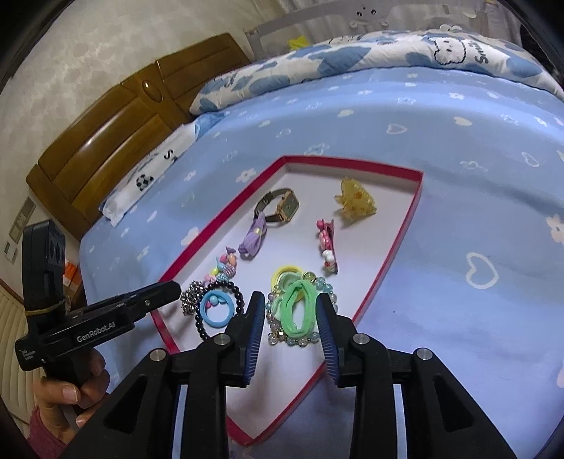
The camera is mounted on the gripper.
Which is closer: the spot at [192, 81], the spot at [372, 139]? The spot at [372, 139]
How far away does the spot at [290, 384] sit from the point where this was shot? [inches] 5.4 inches
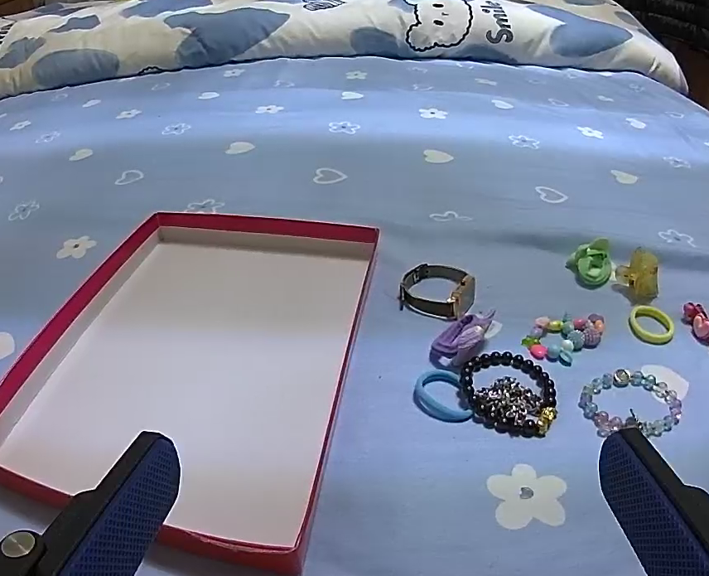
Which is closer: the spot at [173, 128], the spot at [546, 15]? The spot at [173, 128]
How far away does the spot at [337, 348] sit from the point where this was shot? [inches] 13.5 inches
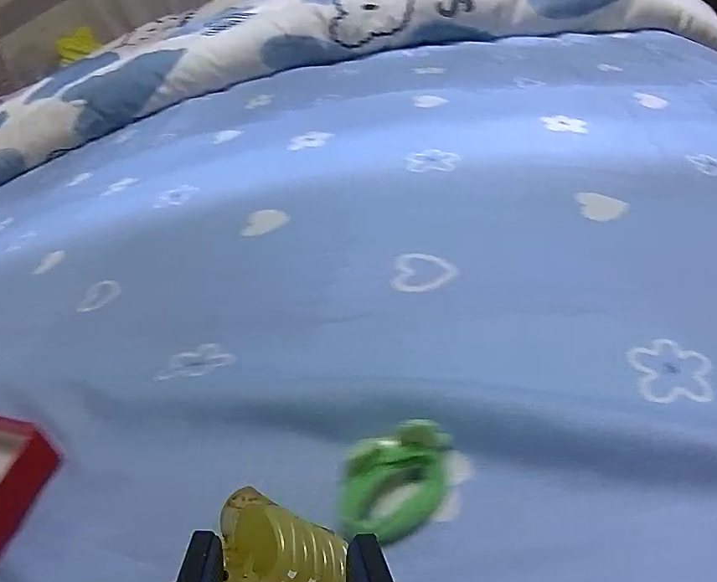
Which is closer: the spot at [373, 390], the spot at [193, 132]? The spot at [373, 390]
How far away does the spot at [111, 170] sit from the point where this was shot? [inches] 25.5 inches
